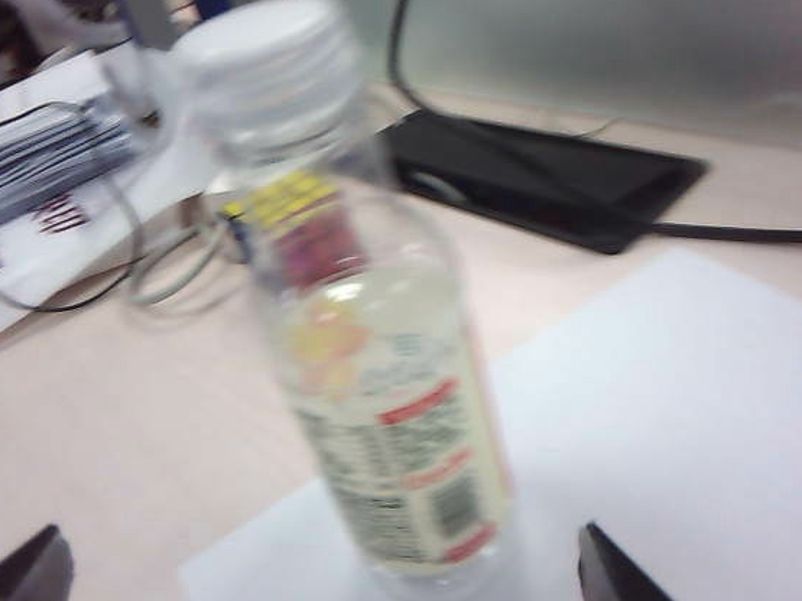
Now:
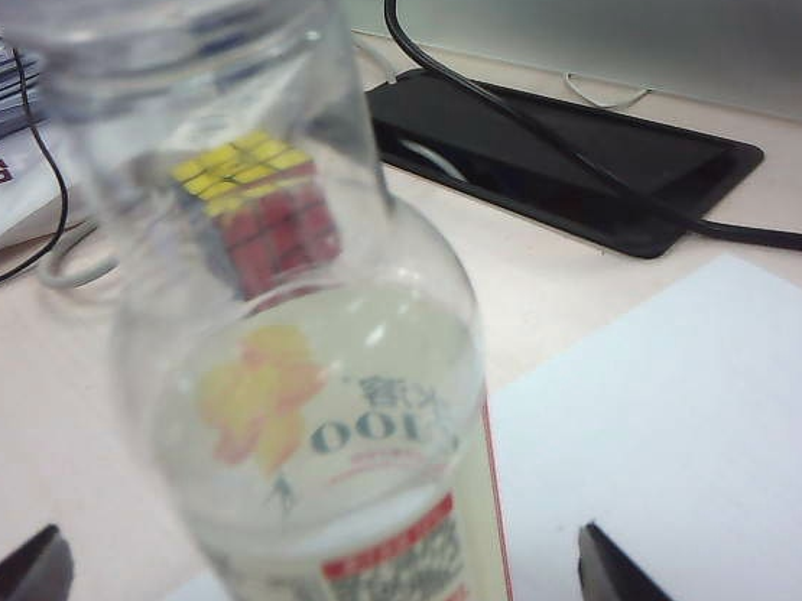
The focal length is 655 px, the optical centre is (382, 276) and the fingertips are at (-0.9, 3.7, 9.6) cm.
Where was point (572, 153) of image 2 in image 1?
[547, 174]
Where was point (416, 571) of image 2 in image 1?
[437, 425]
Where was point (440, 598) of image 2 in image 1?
[455, 449]
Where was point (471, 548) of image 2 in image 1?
[473, 422]
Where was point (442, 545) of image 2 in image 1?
[454, 411]
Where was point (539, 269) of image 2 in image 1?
[526, 267]
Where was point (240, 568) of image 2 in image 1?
[328, 424]
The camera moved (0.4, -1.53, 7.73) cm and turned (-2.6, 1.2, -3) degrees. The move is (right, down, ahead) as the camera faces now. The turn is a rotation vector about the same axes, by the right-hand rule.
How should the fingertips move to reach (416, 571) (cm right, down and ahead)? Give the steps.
In image 1: (437, 425)
Lens distortion: small
With the camera's turn undone = (437, 425) rotated by (2.6, -1.2, 3) degrees = (416, 396)
Parallax in y = 396 - 571 = -175 px
Pixels from centre = 396 - 276 = 120 px
Depth = (focal length × move down - pixels from centre × move ahead) / parallax = (655 × (-1.53) - 120 × 7.73) / (-175) = (-1002.15 - 927.6) / (-175) = -1929.75 / (-175) = 11.0 cm
Right of the camera = (x - centre x) × depth / focal length = (416 - 382) × 11.0 / 655 = 0.6 cm
Down from the camera = (y - centre y) × depth / focal length = (571 - 276) × 11.0 / 655 = 5.0 cm
From the fingertips = (right, down, depth) - fingertips = (0.6, 5.0, 11.0) - (-0.9, 3.7, 9.6) = (1.5, 1.3, 1.4) cm
Would the fingertips close on that exact spot? maybe
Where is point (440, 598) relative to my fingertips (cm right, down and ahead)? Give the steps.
In image 1: (455, 449)
Lens distortion: small
With the camera's turn undone = (455, 449) rotated by (2.6, -1.2, 3) degrees = (432, 420)
Parallax in y = 420 - 598 = -178 px
Pixels from centre = 420 - 276 = 144 px
Depth = (focal length × move down - pixels from centre × move ahead) / parallax = (655 × (-1.53) - 144 × 7.73) / (-178) = (-1002.15 - 1113.12) / (-178) = -2115.27 / (-178) = 11.9 cm
Right of the camera = (x - centre x) × depth / focal length = (440 - 382) × 11.9 / 655 = 1.1 cm
Down from the camera = (y - centre y) × depth / focal length = (598 - 276) × 11.9 / 655 = 5.9 cm
From the fingertips = (right, down, depth) - fingertips = (1.1, 5.9, 11.9) - (-0.9, 3.7, 9.6) = (2.0, 2.2, 2.3) cm
Would the fingertips close on that exact spot? no
